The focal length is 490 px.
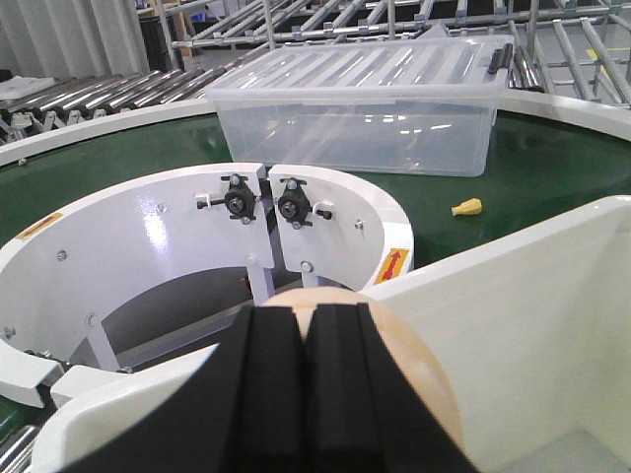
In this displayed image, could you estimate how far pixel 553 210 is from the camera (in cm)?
76.7

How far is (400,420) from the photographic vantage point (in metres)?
0.08

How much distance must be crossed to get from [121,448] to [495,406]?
353mm

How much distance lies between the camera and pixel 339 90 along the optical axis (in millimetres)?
888

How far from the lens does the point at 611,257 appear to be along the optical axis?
34.2 cm

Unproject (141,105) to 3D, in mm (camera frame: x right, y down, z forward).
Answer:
(-630, -416, 1839)

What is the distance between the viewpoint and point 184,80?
2.12 metres

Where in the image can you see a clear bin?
[364, 109]

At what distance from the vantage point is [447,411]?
168 millimetres

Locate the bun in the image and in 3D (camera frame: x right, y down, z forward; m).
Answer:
(424,379), at (0.039, 0.054, 0.162)

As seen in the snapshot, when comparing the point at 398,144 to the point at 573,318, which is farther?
the point at 398,144

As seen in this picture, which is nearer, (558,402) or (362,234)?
(558,402)

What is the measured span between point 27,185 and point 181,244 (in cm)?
43.7

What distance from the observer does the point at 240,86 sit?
1026 millimetres

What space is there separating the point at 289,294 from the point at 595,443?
0.40 meters

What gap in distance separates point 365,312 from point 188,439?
0.05 metres

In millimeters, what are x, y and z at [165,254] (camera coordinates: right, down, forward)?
(-299, 82, 1017)

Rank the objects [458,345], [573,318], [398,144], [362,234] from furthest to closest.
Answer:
[398,144], [362,234], [573,318], [458,345]

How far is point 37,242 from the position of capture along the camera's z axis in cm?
82.2
